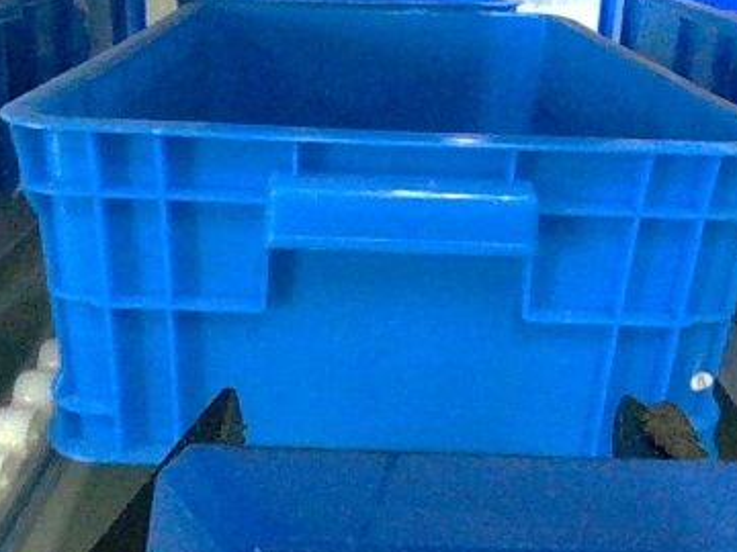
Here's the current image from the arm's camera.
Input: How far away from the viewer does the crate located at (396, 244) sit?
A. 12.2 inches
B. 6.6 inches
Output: A
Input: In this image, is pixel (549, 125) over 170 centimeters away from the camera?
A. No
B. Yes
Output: A
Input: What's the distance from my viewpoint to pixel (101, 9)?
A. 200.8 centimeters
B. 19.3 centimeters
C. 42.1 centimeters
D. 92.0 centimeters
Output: D
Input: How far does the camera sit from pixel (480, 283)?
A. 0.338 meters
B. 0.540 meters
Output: A
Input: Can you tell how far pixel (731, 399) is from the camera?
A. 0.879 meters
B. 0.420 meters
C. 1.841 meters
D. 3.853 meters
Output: B
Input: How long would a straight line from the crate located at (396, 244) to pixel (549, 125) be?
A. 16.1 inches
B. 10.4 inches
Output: A
